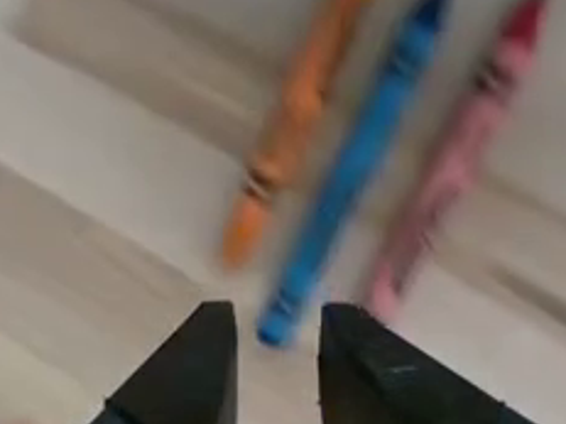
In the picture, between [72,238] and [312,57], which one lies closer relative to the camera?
[312,57]

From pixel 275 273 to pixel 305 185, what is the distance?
0.023 m

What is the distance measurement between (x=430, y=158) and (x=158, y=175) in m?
0.063

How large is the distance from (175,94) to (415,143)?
56 millimetres

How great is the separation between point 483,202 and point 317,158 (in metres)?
0.038

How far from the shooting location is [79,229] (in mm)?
197

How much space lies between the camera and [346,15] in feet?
0.555

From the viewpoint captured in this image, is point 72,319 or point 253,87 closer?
point 253,87

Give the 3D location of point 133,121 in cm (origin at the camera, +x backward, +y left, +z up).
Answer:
(-18.7, 3.6, 2.2)

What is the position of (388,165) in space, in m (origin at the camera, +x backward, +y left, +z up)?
(-0.181, -0.023, 0.010)

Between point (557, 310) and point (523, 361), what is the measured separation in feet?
0.048

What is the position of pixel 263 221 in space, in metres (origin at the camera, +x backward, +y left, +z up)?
(-0.186, 0.005, -0.002)

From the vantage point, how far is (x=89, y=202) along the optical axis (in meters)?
0.195

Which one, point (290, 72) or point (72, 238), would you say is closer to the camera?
point (290, 72)

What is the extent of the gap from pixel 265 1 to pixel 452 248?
0.069 metres

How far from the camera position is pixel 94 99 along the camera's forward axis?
7.38 inches

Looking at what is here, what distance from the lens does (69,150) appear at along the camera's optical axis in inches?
7.56

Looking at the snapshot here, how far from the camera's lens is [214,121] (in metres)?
0.184

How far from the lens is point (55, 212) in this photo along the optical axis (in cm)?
19.7

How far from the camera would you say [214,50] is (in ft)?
0.590

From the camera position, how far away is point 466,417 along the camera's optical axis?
0.246 ft
